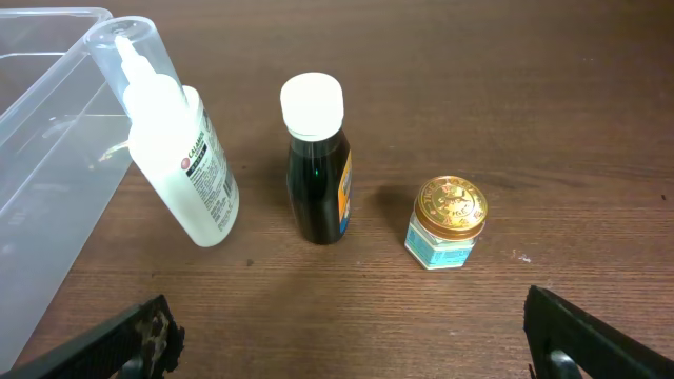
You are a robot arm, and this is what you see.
Q: Which of pixel (640, 176) or pixel (541, 65) is the shorter distance from the camera?
A: Pixel (640, 176)
Q: How far back from the lens is pixel (293, 219)?
A: Approximately 25.3 cm
Q: What distance separates pixel (268, 77) from the camera?
A: Approximately 36.9 cm
